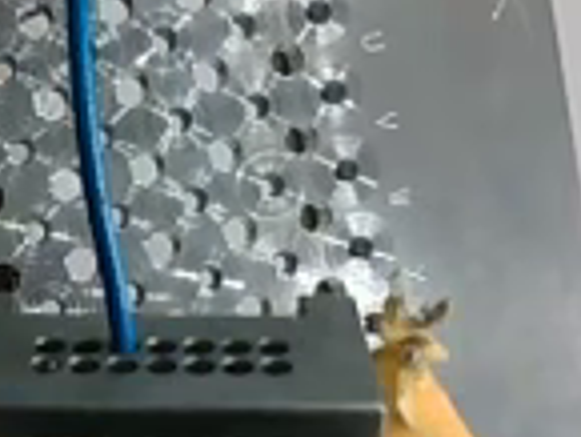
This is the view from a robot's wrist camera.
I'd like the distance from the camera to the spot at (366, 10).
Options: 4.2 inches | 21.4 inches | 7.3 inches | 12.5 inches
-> 12.5 inches
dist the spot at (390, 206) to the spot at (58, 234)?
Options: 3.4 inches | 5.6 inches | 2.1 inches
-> 3.4 inches
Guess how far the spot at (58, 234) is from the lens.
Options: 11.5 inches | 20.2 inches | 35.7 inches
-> 11.5 inches
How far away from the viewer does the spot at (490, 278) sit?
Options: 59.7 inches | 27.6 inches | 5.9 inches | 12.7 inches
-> 12.7 inches
